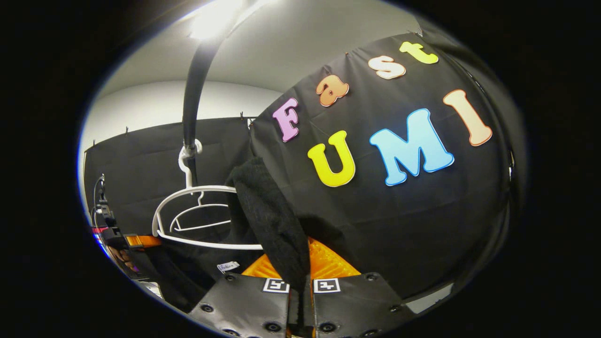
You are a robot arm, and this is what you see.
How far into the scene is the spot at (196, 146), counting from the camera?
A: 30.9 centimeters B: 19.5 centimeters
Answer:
B
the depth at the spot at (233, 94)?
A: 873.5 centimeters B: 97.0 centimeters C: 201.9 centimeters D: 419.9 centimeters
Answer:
C
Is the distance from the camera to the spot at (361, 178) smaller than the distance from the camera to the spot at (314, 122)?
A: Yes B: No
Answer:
A
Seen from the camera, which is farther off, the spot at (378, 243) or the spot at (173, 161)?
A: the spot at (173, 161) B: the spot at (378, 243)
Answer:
A
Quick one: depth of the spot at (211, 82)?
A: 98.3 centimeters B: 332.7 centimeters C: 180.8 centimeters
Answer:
C
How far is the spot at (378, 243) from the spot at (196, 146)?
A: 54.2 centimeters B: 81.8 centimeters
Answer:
B
